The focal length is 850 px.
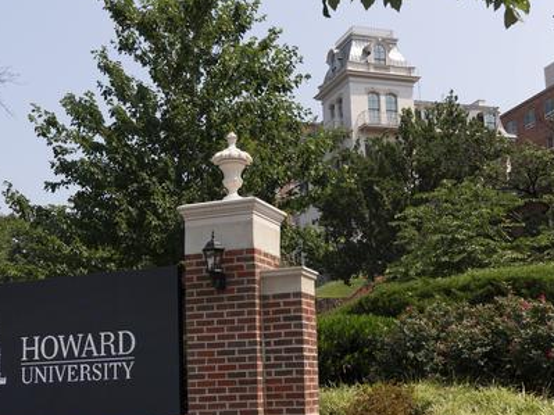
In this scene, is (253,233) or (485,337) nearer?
(253,233)

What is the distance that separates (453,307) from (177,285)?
4730 mm

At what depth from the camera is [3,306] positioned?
985 centimetres

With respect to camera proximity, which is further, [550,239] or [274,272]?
[550,239]

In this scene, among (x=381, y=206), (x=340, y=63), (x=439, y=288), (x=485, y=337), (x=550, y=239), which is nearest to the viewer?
(x=485, y=337)

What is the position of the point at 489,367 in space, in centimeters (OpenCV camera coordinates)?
(264, 199, 1072)

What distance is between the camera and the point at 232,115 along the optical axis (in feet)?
50.2

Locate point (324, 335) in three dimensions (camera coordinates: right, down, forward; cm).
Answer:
(70, 189, 1258)

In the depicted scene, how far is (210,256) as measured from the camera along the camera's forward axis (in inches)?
344

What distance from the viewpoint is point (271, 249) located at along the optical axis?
9.31 metres

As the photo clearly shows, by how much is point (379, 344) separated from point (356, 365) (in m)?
0.64

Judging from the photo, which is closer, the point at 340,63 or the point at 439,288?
the point at 439,288

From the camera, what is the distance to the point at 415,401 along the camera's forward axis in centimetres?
915

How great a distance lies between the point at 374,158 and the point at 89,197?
983 inches

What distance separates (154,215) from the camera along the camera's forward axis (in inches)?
577

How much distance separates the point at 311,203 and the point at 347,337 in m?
4.41

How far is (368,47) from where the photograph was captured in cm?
6968

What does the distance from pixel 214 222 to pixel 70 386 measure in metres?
2.54

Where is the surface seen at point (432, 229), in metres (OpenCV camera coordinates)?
(3.94, 0.57, 21.93)

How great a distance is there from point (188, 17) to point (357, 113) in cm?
5229

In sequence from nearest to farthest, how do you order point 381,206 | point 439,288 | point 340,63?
1. point 439,288
2. point 381,206
3. point 340,63

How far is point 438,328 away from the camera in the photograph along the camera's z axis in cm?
1155

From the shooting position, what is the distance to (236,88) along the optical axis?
1561cm
